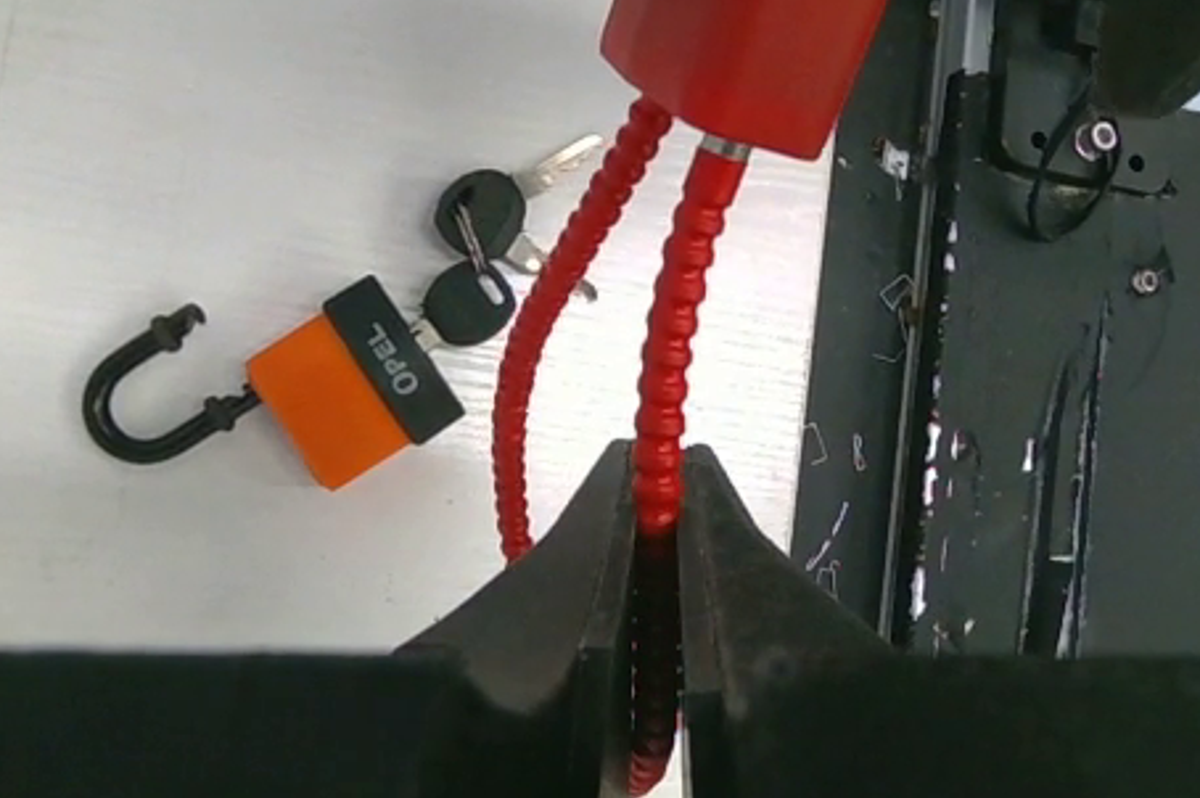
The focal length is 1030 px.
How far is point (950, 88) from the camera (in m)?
0.357
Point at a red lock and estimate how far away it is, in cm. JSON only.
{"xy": [746, 14], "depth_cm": 9.2}
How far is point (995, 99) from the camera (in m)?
0.348
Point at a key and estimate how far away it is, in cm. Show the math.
Location: (471, 305)
Endpoints: (433, 282), (491, 340)
Size in pixels = √((491 - 433)² + (340 - 282)²) = 82 px
Actual size ≈ 2.2 cm
Distance from the camera = focal length · actual size / size in pixels = 1030 · 2.2 / 82 = 27.6 cm
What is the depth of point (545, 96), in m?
0.310
